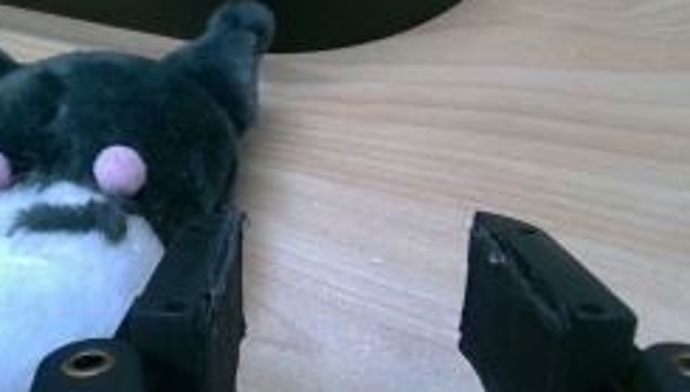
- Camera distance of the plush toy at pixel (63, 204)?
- ~4.4 inches
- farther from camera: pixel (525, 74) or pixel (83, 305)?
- pixel (525, 74)
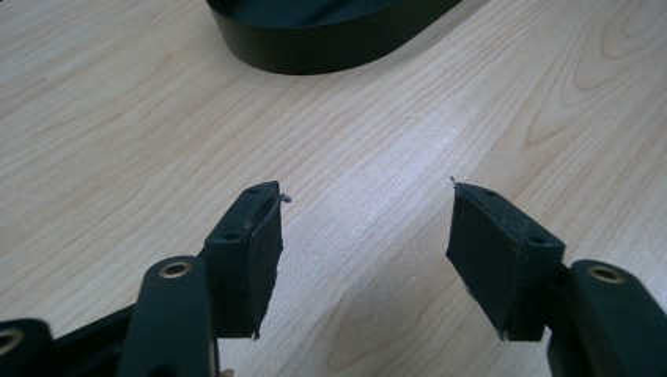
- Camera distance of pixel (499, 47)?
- ~7.6 inches
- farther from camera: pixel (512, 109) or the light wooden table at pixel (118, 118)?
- the light wooden table at pixel (118, 118)
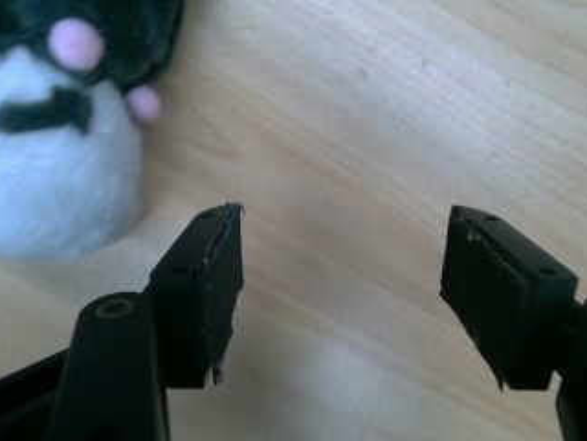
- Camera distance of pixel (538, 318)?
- ~2.7 inches
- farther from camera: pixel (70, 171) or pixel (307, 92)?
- pixel (307, 92)
